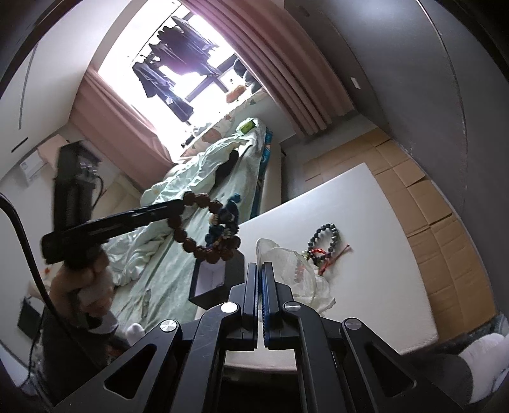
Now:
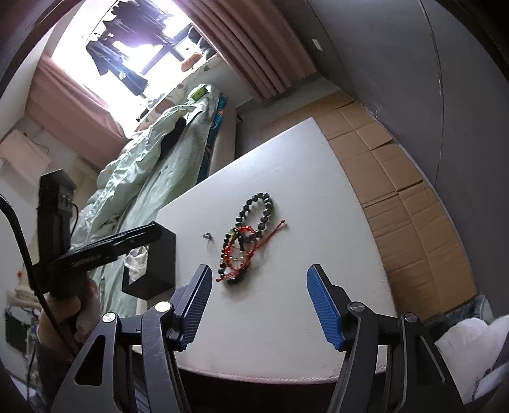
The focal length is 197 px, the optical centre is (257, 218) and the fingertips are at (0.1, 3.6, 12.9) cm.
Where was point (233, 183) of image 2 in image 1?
[300, 214]
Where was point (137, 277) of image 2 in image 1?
[209, 288]
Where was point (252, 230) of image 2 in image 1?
[323, 252]
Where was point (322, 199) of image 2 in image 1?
[378, 229]
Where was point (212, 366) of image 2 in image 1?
[284, 362]
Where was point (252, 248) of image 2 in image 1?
[323, 266]
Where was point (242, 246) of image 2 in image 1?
[315, 264]
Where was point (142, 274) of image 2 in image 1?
[216, 286]
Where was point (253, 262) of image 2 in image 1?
[324, 277]
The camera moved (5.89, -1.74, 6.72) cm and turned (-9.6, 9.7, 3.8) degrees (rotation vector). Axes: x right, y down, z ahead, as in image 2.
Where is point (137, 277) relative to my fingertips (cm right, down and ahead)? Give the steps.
Same point in image 1: (209, 288)
Lens distortion: too large to triangulate
Depth by eye ~ 27.3 cm
Right of the camera ~ -20.0 cm
Down from the camera ~ 9.8 cm
From the fingertips = (right, down, depth) - fingertips = (-20.0, 9.8, 27.3) - (0.1, 3.6, 12.9) = (-20.1, 6.2, 14.4) cm
Between the fingers? no
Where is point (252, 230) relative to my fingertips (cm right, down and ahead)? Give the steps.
Same point in image 1: (323, 252)
Lens distortion: too large to triangulate
Depth by eye ~ 23.7 cm
Right of the camera = (x - centre x) * depth / focal length = (252 - 257) * 23.7 / 197 = -0.6 cm
Down from the camera = (y - centre y) * depth / focal length = (230 - 218) * 23.7 / 197 = 1.4 cm
From the fingertips = (right, down, depth) - fingertips = (-0.6, 1.4, 23.7) - (0.1, 3.6, 12.9) = (-0.7, -2.2, 10.8) cm
Between the fingers? no
